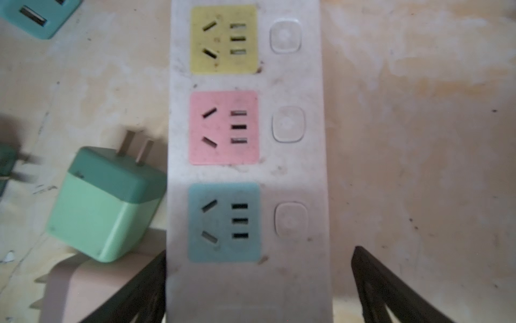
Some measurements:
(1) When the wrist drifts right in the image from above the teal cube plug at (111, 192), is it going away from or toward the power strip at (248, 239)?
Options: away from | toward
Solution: toward
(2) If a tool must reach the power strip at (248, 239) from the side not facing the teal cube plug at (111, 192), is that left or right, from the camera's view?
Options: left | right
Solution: right
